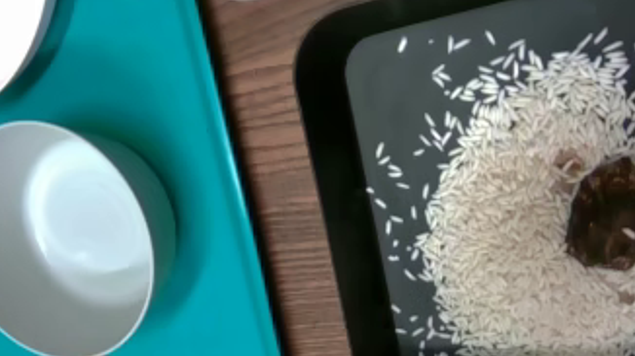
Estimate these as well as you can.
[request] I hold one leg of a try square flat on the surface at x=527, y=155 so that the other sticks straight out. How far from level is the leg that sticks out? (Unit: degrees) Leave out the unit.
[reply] 80
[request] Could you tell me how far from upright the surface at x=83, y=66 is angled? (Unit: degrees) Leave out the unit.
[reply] 89
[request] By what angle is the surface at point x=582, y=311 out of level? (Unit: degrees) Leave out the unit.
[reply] 11
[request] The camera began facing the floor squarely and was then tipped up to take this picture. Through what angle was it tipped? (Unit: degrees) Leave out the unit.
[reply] 20
